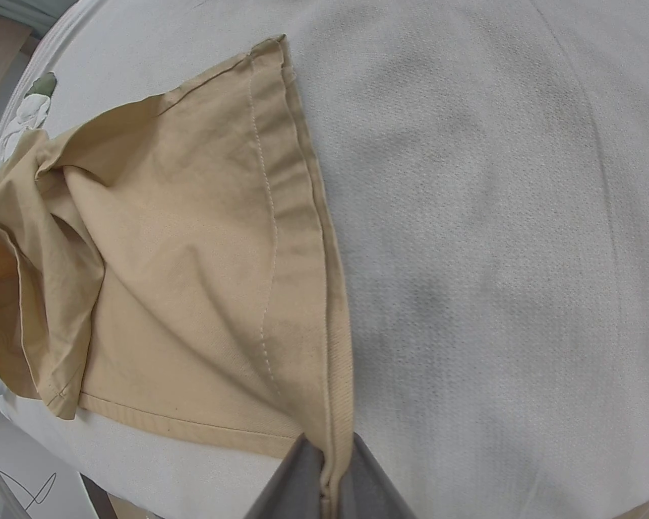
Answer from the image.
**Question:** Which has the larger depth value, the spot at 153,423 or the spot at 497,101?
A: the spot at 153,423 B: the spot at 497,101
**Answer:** A

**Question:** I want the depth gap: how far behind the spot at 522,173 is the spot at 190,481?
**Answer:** 0.9 inches

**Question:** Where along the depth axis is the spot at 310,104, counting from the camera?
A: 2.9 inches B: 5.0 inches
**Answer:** B

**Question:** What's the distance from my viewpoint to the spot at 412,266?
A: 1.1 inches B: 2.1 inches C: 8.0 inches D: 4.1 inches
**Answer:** D

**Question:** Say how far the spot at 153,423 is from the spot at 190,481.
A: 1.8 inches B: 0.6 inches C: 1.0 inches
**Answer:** A

